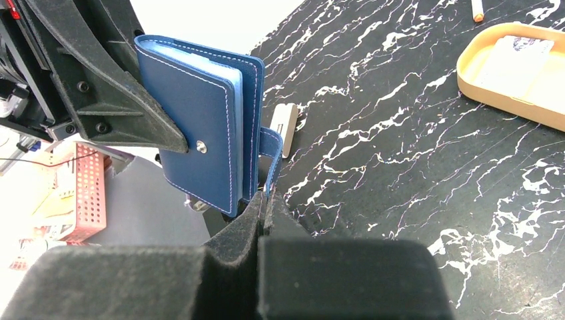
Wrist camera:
Am I right that the spot at x=400, y=37 is closer to the camera than the spot at x=236, y=201, or not? Return JSON.
Answer: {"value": false}
Am I right that the spot at x=494, y=190 is closer to the camera than the spot at x=39, y=78, or not? Return JSON.
Answer: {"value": false}
Am I right that the spot at x=471, y=84 is closer to the camera than the spot at x=219, y=34, or not? Return JSON.
Answer: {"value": true}
